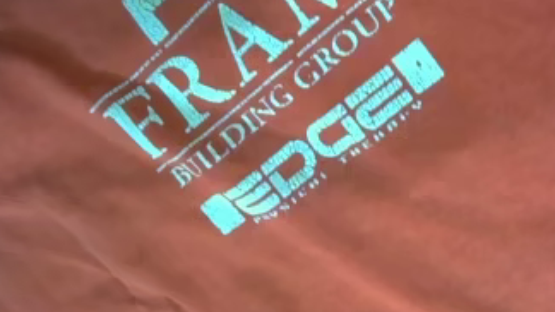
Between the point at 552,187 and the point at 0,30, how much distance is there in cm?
19.6

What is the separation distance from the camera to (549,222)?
0.608 ft

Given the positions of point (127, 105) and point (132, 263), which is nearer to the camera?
point (127, 105)

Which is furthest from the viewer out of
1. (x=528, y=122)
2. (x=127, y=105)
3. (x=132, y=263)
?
(x=132, y=263)

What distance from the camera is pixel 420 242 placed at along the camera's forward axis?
0.196m

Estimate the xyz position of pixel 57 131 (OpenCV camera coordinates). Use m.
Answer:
(-0.081, -0.009, 0.207)

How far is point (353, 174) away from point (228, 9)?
0.226 ft

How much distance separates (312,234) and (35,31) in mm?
120

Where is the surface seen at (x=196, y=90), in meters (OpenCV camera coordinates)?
(-0.028, -0.022, 0.192)

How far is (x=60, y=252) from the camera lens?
0.741 feet

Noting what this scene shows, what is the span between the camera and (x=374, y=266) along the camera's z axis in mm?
203

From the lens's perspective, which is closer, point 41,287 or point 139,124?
point 139,124

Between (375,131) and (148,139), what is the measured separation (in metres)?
0.081

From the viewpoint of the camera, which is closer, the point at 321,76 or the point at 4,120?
the point at 321,76

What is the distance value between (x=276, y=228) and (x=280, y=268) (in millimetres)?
17

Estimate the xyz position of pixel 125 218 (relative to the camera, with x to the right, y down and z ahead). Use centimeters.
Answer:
(-5.8, 2.4, 21.4)

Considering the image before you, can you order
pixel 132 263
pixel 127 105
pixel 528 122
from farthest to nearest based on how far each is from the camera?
pixel 132 263 → pixel 127 105 → pixel 528 122

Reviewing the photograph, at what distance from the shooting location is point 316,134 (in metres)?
0.190

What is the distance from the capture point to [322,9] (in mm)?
175

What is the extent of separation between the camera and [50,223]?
222 mm

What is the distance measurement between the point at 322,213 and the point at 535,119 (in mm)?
77

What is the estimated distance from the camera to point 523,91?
173mm

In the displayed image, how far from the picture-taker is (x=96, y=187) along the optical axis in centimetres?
21.2
